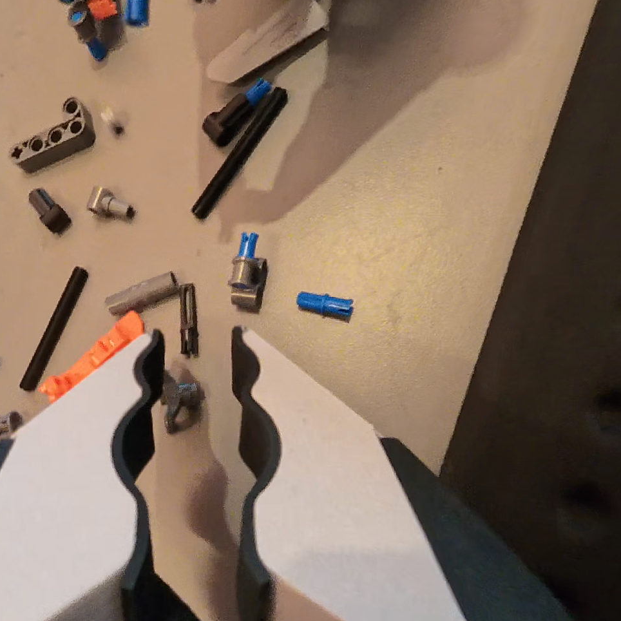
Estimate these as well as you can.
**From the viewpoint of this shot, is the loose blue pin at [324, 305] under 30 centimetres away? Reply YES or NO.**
YES

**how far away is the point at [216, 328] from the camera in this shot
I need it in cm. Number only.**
16.3

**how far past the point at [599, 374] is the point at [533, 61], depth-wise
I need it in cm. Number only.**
4.3

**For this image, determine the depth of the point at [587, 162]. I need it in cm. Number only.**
14.7

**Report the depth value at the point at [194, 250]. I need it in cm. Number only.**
17.1

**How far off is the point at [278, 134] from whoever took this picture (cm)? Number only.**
17.8

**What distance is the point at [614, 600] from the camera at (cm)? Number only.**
11.7

